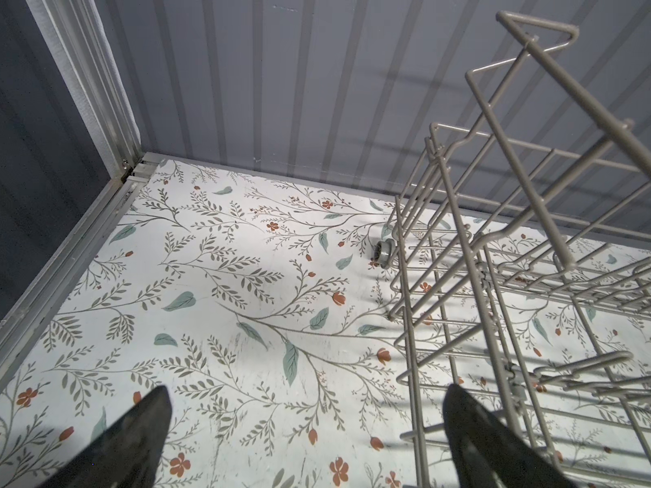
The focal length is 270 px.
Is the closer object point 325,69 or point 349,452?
point 349,452

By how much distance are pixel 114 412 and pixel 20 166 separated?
268 mm

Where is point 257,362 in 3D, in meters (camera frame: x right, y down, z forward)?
(-0.067, 0.108, 0.264)

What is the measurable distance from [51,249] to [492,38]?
1.920ft

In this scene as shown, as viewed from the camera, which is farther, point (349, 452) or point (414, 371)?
point (349, 452)

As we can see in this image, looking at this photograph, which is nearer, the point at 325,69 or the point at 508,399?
the point at 508,399

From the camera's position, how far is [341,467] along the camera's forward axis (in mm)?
230

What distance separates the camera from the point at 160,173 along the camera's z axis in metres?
0.383

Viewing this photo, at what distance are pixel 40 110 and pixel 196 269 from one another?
0.245 metres

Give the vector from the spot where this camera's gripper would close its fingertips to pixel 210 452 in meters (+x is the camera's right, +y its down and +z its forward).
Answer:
(-0.086, 0.107, 0.122)

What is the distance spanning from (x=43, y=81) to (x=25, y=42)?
0.117 feet

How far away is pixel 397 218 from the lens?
0.297m

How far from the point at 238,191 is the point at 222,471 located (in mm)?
306

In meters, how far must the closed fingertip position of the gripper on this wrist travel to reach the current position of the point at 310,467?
0.179

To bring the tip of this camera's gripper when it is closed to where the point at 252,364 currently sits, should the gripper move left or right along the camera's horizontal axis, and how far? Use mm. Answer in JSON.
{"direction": "left", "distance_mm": 64}

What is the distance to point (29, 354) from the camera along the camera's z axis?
0.740ft

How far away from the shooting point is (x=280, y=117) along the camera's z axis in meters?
0.394

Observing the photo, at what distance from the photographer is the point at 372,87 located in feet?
1.190

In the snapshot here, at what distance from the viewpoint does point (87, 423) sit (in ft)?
0.683

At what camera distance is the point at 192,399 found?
9.22 inches

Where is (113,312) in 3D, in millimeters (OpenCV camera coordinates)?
(-214, 65, 261)

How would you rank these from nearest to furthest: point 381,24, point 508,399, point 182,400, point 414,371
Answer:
1. point 508,399
2. point 414,371
3. point 182,400
4. point 381,24

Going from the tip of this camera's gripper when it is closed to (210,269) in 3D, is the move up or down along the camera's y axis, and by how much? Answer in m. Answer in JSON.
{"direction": "up", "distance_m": 0.023}

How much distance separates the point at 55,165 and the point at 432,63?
1.571ft

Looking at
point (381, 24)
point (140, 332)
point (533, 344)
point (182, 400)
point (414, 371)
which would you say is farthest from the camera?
point (533, 344)

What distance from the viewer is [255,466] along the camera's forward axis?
0.218 meters

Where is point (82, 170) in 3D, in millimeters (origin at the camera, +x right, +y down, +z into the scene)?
(-342, -97, 360)
